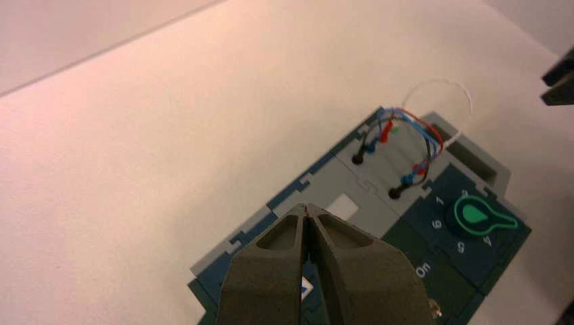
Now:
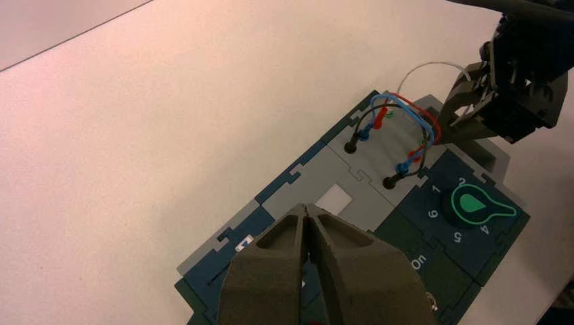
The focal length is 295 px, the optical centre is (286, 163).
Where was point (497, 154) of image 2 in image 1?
[497, 169]
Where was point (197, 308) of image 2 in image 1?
[209, 307]
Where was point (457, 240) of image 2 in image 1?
[461, 250]
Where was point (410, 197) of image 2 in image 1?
[415, 208]
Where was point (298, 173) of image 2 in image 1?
[308, 182]
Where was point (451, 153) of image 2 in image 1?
[454, 167]
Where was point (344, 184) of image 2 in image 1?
[351, 193]
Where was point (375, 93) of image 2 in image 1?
[381, 108]
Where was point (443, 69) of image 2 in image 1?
[447, 88]
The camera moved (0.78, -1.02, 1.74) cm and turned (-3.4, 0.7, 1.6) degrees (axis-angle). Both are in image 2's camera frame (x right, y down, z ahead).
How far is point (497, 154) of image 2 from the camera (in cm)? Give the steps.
Same point in image 1: (497, 169)
Lens distortion: small
Without the rotation = (497, 169) rotated by (3.4, -0.7, -1.6) degrees = (492, 146)
Shift in y = 146 - 154 = -8 px, too small to triangulate
Depth by eye ≈ 34.1 cm
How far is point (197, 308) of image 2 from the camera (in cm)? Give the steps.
Same point in image 1: (209, 307)
Lens distortion: small
Without the rotation = (209, 307) rotated by (3.4, -0.7, -1.6) degrees = (211, 288)
Shift in y = 288 - 308 = -20 px
Pixels from centre = 288 - 163 = 125 px
Depth = (focal length * move down - pixels from centre * move ahead) / shift = (295 * (-1.02) - 125 * 1.74) / (-20) = (-300.9 - 217.5) / (-20) = -518.4 / (-20) = 25.9 cm
